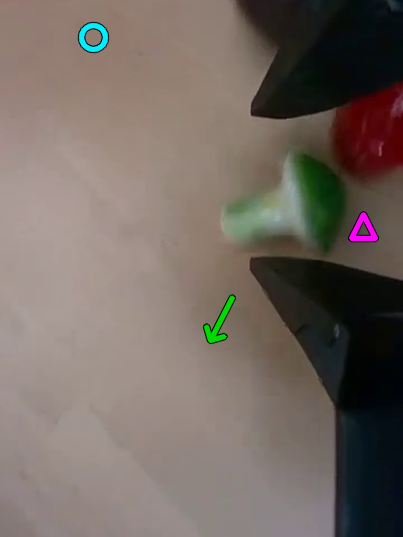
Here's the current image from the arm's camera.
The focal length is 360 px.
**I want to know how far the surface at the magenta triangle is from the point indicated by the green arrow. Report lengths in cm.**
6.0

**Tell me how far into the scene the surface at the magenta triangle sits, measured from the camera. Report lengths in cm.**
11.3

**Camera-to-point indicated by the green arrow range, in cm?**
11.2

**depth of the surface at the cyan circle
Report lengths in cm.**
12.7

